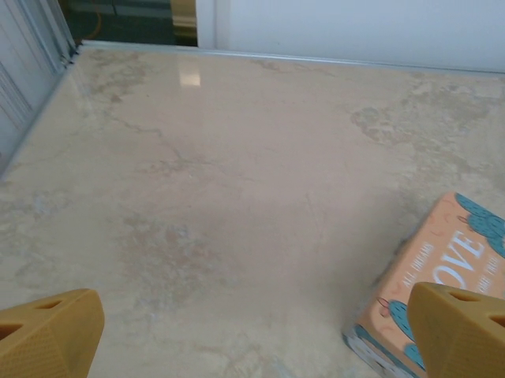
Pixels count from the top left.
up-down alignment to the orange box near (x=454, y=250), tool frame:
9 centimeters down
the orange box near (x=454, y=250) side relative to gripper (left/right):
right
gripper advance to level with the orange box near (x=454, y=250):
15 centimeters
